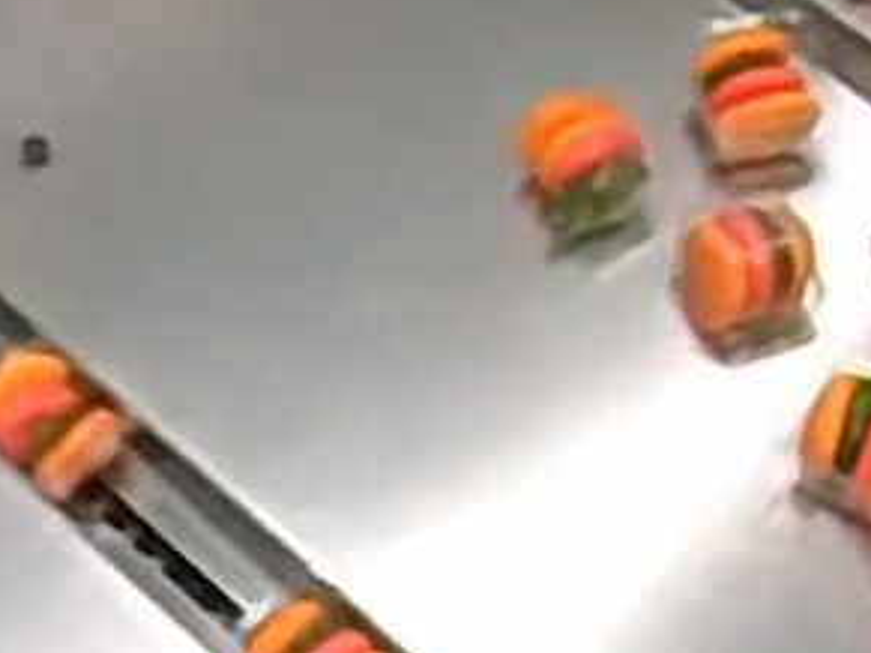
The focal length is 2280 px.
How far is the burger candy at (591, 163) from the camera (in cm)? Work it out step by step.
Opposite edges: (574, 92), (574, 253)
Actual span: about 4.6 cm
Span in pixels = 253 - 92 = 161 px
Distance = focal length * actual span / span in pixels = 2280 * 4.6 / 161 = 65.1 cm
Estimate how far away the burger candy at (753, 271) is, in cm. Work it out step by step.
Opposite edges: (744, 201), (744, 359)
Actual span: about 4.3 cm
Span in pixels = 359 - 201 = 158 px
Distance = focal length * actual span / span in pixels = 2280 * 4.3 / 158 = 62.1 cm
